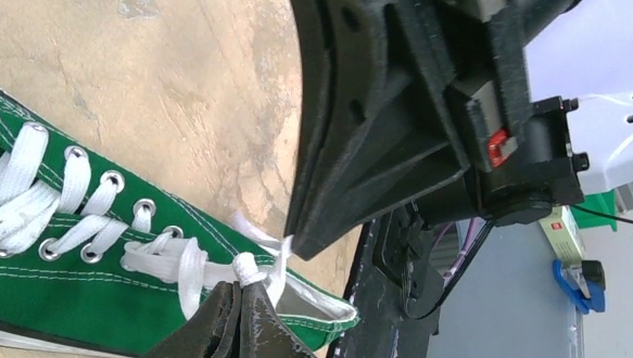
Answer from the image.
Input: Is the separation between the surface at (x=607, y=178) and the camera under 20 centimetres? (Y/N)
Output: N
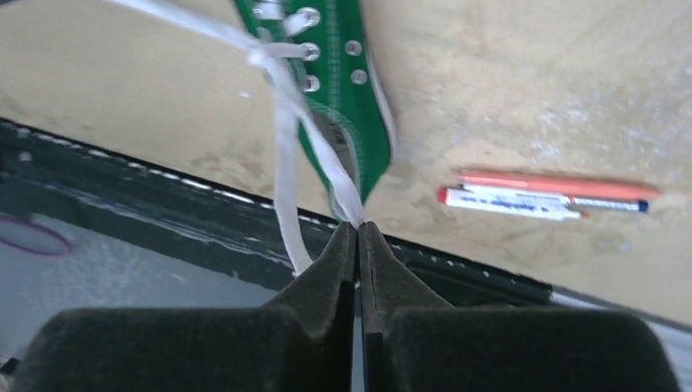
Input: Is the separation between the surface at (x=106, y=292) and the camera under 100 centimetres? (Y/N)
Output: Y
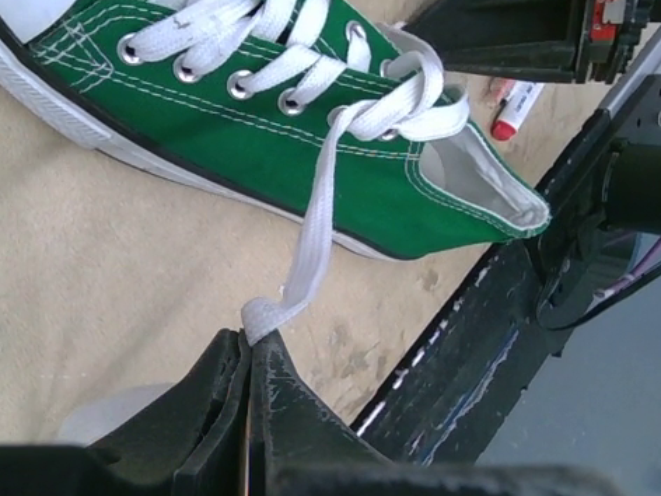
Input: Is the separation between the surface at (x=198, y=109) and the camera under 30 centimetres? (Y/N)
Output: Y
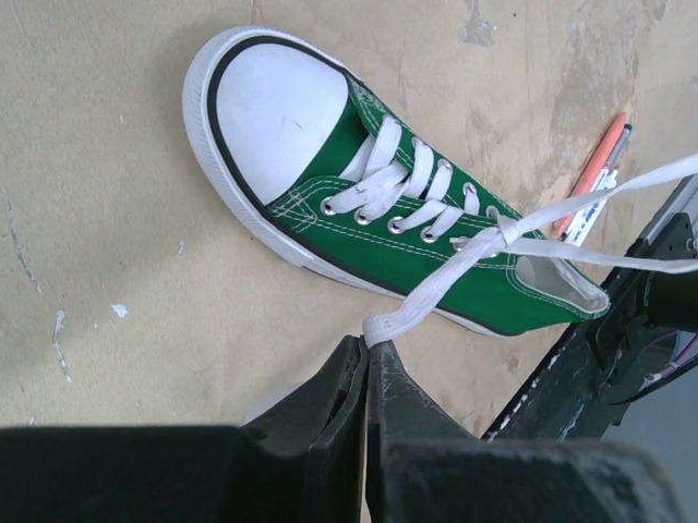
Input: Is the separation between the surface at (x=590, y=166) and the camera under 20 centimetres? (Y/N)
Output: N
